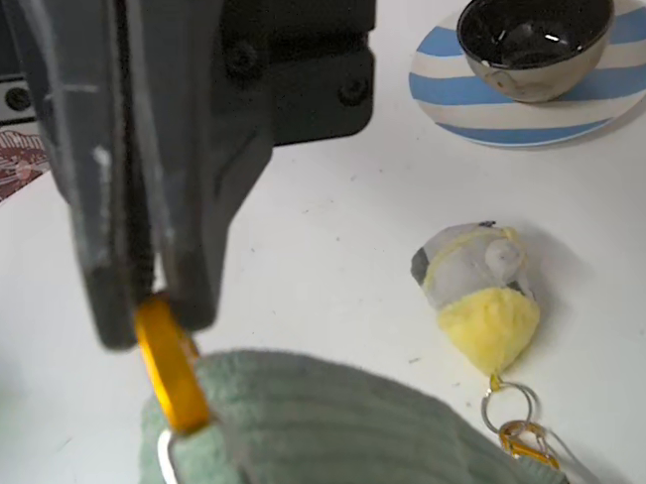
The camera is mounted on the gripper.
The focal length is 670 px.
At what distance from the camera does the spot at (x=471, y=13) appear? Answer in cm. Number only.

53.4

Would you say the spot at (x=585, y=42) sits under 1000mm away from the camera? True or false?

True

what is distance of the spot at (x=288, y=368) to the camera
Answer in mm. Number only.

95

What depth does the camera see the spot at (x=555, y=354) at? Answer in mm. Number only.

413

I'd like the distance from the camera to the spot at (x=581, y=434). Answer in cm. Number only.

38.3

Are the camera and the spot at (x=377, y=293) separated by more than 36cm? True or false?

True

